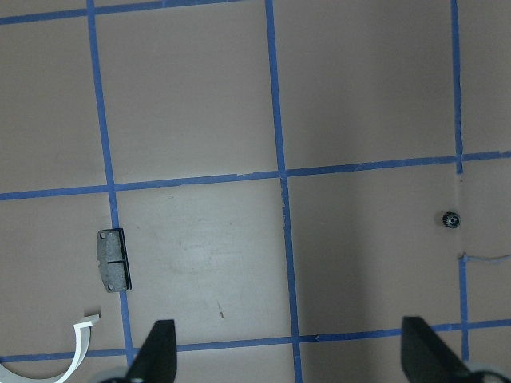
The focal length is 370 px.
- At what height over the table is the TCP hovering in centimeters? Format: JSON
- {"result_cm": 35.8}
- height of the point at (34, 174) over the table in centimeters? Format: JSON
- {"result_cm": 0.0}
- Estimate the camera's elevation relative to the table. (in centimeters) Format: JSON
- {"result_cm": 51.2}
